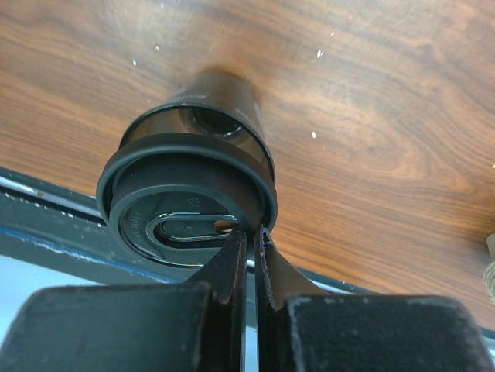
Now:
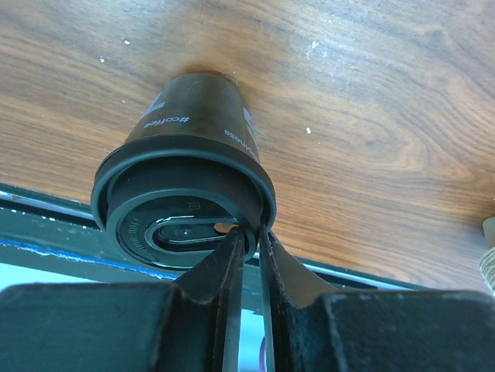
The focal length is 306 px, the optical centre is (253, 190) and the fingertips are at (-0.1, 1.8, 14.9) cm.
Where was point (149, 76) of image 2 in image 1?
[174, 78]
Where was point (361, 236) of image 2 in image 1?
[365, 248]
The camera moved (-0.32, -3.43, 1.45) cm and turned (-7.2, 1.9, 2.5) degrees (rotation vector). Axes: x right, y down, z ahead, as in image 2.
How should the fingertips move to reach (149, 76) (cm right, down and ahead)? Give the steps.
In image 1: (174, 78)
Lens distortion: small
Corrected for the turn = (174, 78) rotated by (7.2, -1.9, -2.5) degrees = (152, 35)
Disparity in y = 35 − 76 = -41 px
Pixels from centre = 35 − 190 = -155 px
Depth = (focal length × move down − pixels from centre × move ahead) / disparity = (306 × (-3.43) − (-155) × 1.45) / (-41) = (-1049.58 − (-224.75)) / (-41) = -824.83 / (-41) = 20.1 cm
Right of the camera = (x − centre x) × depth / focal length = (149 − 253) × 20.1 / 306 = -6.8 cm
Down from the camera = (y − centre y) × depth / focal length = (76 − 190) × 20.1 / 306 = -7.5 cm
From the fingertips = (right, down, depth) − fingertips = (-6.8, -7.5, 20.1) − (-0.1, 1.8, 14.9) = (-6.7, -9.3, 5.2) cm
Between the fingers? no
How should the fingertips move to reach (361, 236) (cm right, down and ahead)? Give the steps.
In image 1: (365, 248)
Lens distortion: small
Corrected for the turn = (365, 248) rotated by (7.2, -1.9, -2.5) degrees = (354, 204)
Disparity in y = 204 − 236 = -32 px
Pixels from centre = 204 − 190 = 14 px
Depth = (focal length × move down − pixels from centre × move ahead) / disparity = (306 × (-3.43) − 14 × 1.45) / (-32) = (-1049.58 − 20.3) / (-32) = -1069.88 / (-32) = 33.4 cm
Right of the camera = (x − centre x) × depth / focal length = (361 − 253) × 33.4 / 306 = 11.8 cm
Down from the camera = (y − centre y) × depth / focal length = (236 − 190) × 33.4 / 306 = 5.0 cm
From the fingertips = (right, down, depth) − fingertips = (11.8, 5.0, 33.4) − (-0.1, 1.8, 14.9) = (11.9, 3.2, 18.5) cm
Between the fingers? no
